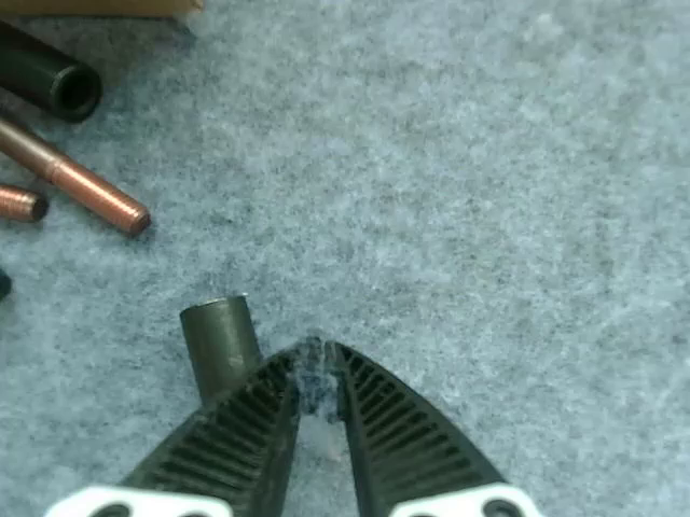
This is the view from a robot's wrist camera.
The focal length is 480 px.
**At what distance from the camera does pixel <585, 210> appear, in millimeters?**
141 millimeters.

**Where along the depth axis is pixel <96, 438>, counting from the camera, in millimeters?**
135 millimeters.

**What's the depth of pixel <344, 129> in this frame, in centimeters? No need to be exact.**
15 centimeters.

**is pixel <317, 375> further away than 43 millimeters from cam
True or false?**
True.

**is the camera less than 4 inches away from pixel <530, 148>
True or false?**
False.

